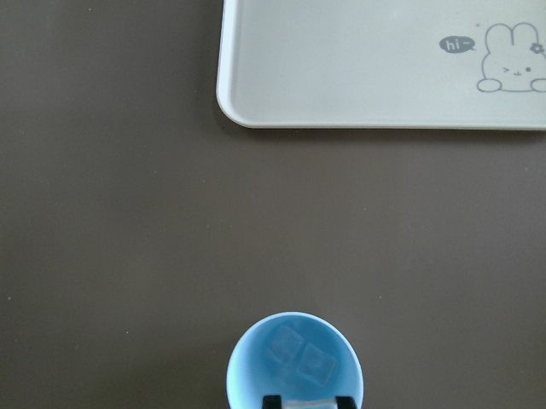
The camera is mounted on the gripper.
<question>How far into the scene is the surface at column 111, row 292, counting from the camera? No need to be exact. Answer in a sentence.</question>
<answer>Its depth is about 0.33 m.</answer>
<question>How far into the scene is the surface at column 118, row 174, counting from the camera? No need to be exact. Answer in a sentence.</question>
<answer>Its depth is about 0.35 m.</answer>
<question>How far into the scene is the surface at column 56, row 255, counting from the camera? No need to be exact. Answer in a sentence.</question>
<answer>Its depth is about 0.34 m.</answer>
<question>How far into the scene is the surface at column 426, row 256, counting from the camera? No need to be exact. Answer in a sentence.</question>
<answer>Its depth is about 0.30 m.</answer>
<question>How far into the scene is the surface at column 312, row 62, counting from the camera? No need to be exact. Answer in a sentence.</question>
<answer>Its depth is about 0.34 m.</answer>
